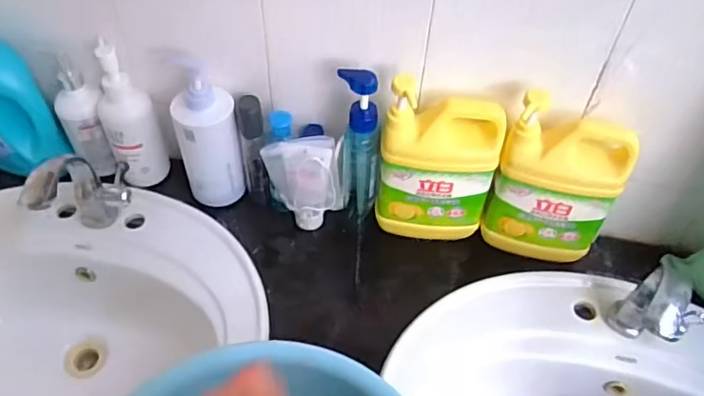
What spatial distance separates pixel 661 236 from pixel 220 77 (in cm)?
64.9

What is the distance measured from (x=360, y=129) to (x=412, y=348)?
0.299 m

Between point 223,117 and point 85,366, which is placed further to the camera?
point 85,366

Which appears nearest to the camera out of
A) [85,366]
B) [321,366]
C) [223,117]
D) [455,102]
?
[321,366]

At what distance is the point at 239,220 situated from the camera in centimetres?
81.6

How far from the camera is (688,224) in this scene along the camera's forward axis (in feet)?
2.401

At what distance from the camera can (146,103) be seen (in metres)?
0.766

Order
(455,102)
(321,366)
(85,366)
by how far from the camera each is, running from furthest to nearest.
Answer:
(85,366), (455,102), (321,366)

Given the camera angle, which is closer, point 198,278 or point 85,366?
point 198,278

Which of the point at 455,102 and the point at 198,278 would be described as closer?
the point at 455,102

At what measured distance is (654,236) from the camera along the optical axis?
0.787m

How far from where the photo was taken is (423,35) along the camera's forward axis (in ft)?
2.102

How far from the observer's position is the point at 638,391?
0.694 meters

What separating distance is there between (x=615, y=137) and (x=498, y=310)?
26.8cm

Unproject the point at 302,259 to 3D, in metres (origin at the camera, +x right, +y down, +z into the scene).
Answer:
(-0.070, 0.086, 0.783)

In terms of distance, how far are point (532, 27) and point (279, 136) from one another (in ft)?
1.091

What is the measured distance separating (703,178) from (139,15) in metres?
0.737

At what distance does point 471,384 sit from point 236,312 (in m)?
0.322

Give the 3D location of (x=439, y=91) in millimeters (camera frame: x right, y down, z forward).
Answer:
(107, -131, 686)

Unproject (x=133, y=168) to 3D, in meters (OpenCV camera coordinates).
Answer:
(-0.316, -0.042, 0.805)

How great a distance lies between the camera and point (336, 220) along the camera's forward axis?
2.713ft

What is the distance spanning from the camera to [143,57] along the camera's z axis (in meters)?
0.754

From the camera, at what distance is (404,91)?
62.7cm
